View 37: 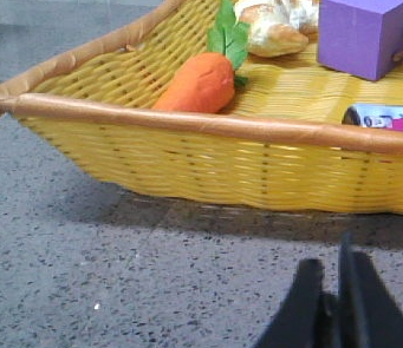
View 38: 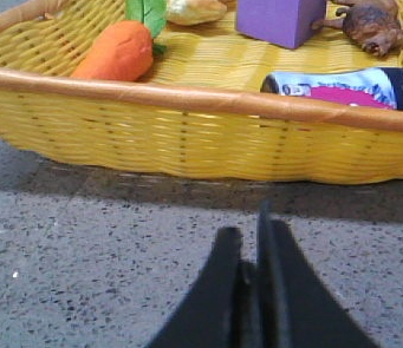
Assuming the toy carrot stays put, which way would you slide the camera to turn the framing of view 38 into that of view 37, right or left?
left

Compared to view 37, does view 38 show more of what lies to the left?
no

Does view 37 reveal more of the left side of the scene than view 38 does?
yes

